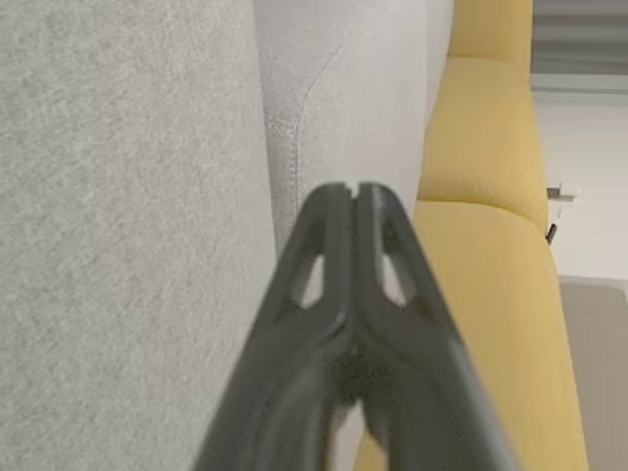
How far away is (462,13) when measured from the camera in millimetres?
2769

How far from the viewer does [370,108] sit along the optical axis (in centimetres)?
86.4

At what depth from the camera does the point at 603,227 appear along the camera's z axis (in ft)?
7.397

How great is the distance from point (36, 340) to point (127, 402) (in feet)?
0.180

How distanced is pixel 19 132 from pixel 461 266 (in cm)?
138.8

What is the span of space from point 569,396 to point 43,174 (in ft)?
3.927

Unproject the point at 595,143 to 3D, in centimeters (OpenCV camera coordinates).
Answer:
(107.0, -35.1, 283.5)

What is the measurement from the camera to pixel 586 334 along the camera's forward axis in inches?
72.49

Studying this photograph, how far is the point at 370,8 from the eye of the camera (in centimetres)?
99.9

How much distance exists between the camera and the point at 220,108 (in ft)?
1.005

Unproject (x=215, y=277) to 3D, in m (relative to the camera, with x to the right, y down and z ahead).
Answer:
(-0.039, 0.016, 0.309)

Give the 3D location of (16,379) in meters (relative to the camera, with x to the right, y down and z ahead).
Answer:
(-0.068, 0.033, 0.183)

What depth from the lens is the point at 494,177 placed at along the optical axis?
6.077ft

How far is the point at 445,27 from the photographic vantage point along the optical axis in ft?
7.315

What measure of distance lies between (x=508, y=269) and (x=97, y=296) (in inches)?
54.00

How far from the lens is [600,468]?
147.0 centimetres

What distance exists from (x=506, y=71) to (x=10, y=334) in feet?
8.753
